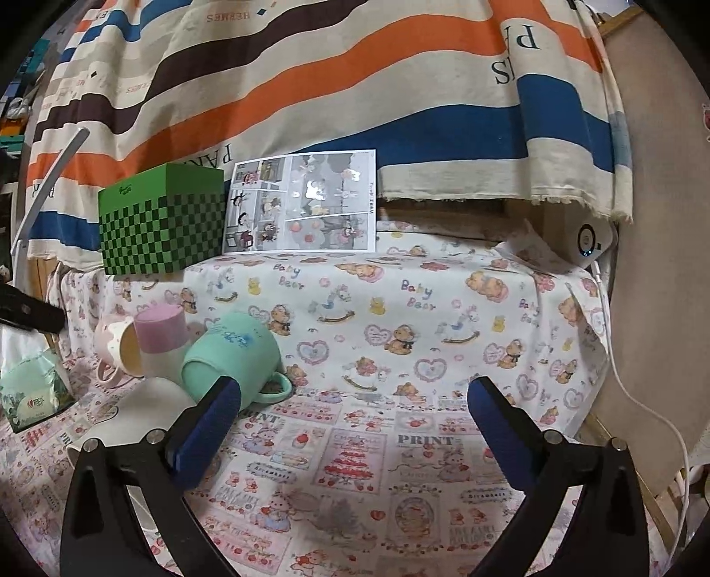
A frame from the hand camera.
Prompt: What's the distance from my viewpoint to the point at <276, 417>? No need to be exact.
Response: 10 inches

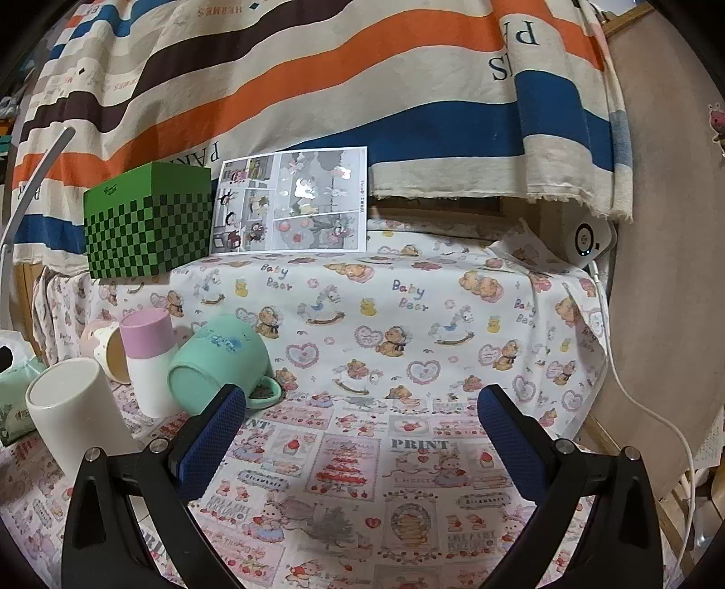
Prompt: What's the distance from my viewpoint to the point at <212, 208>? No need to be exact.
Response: 14 inches

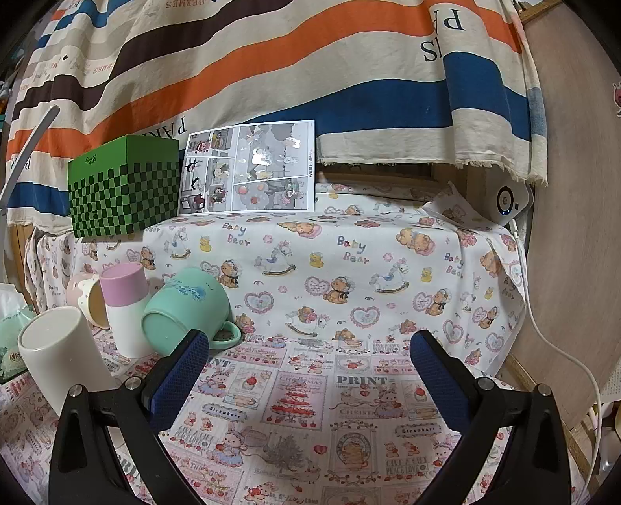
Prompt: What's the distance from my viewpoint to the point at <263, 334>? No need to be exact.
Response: 12 inches

